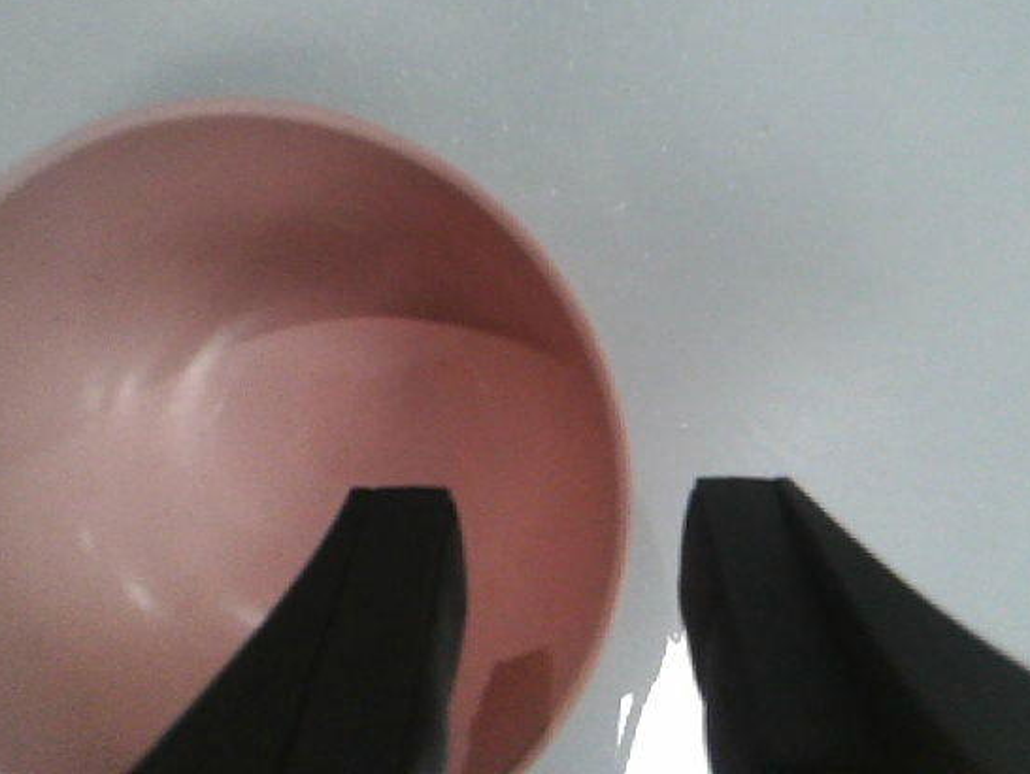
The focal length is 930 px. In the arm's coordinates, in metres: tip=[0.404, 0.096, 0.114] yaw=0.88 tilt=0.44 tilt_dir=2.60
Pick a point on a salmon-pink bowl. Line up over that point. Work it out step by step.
Salmon-pink bowl: pixel (234, 312)
Spot straight below the gripper: (598, 471)
Error right in the image ≈ -0.075 m
Error up in the image ≈ 0.037 m
Image right, in the arm's axes = (cos(yaw), sin(yaw)) = (cos(0.88), sin(0.88)) = (0.637, 0.771)
Image up, in the arm's axes = (-sin(yaw), cos(yaw)) = (-0.771, 0.637)
Move = error right × image right + error up × image up = -0.075 × (0.637, 0.771) + 0.037 × (-0.771, 0.637) = (-0.076, -0.034) m
Goal = tip + move = (0.404, 0.096) + (-0.076, -0.034) = (0.328, 0.062) m
Length of the move = √((-0.076)² + (-0.034)²) = 0.083 m
Lined up before the move (within 0.02 m)? 0.083 ≥ 0.02, so no
